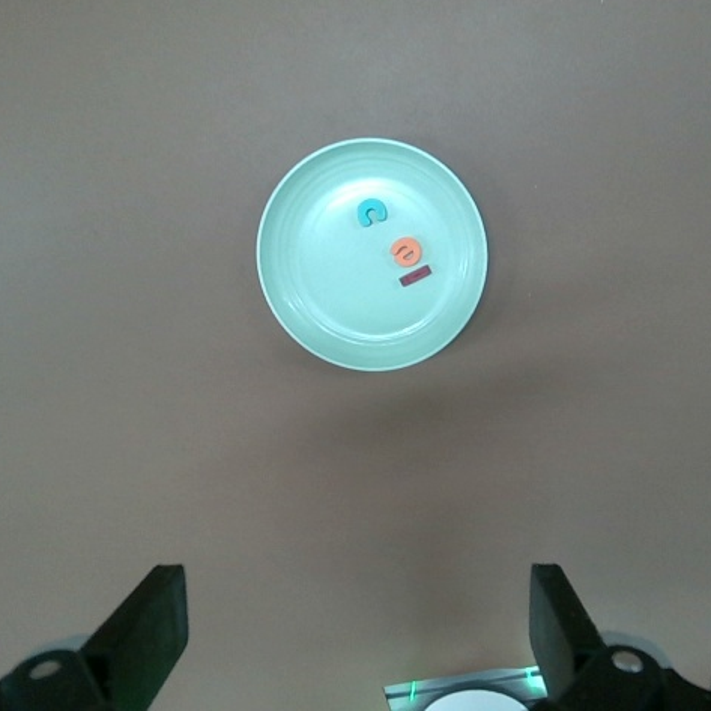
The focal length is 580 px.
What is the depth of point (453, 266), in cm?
51.1
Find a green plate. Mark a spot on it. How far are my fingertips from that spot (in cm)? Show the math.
Where the fingertips would meet: at (360, 576), depth ≈ 16.4 cm
Green plate: at (370, 305), depth ≈ 52.7 cm
Ahead = object depth - fingertip depth = 52.7 - 16.4 = 36.3 cm
Right of the fingertips ≈ -1.4 cm
Down from the fingertips ≈ -10.8 cm
Total distance = √(ahead² + right² + down²) = √(36.3² + (-1.4)² + (-10.8)²) = 37.9 cm
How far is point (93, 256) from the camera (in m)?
0.534
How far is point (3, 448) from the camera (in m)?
0.594
